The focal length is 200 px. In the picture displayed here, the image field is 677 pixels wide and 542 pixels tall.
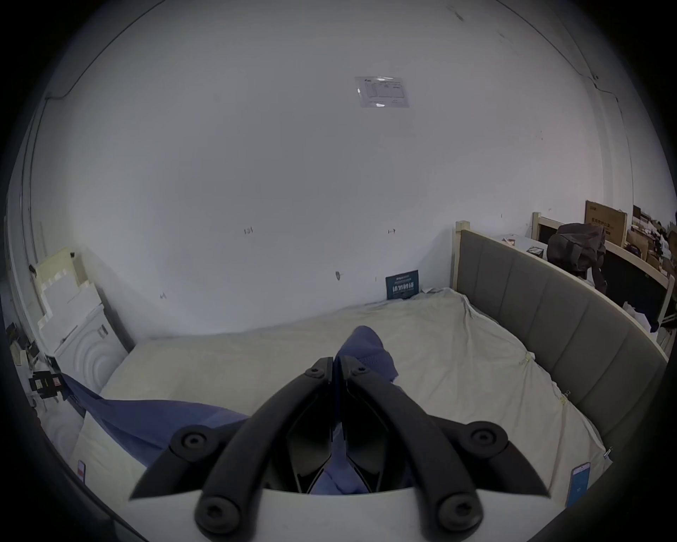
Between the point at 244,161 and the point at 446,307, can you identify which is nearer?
the point at 244,161

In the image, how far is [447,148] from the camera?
2.443 feet

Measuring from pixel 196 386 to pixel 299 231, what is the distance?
78.3cm

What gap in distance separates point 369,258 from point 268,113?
30.58 inches

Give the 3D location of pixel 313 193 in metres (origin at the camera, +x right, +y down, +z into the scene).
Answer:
(-0.102, -0.318, 0.771)

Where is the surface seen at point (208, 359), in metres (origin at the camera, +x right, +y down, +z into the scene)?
(-0.596, 0.402, 0.734)

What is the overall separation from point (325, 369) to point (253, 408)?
62.6 cm

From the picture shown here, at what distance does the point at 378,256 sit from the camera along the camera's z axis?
90.9cm

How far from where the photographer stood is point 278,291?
909 mm

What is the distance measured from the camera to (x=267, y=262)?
853 millimetres

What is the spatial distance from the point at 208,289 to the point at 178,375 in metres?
0.45

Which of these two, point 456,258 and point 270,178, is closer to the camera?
point 270,178

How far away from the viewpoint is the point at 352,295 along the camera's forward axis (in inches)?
38.01

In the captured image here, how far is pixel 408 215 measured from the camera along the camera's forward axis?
852 mm

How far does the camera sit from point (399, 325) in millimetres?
757

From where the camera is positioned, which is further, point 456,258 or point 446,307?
point 456,258

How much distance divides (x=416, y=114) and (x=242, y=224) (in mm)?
916

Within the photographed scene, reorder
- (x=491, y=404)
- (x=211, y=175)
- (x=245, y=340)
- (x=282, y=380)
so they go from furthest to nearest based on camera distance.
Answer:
(x=245, y=340)
(x=211, y=175)
(x=282, y=380)
(x=491, y=404)

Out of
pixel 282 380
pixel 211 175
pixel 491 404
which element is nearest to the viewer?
pixel 491 404

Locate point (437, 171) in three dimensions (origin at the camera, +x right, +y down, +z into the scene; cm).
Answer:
(45.8, -46.4, 78.6)

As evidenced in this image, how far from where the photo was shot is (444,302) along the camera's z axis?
806 mm

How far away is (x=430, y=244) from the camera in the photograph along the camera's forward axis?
92.0 centimetres

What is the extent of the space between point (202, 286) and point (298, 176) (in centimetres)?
69.6
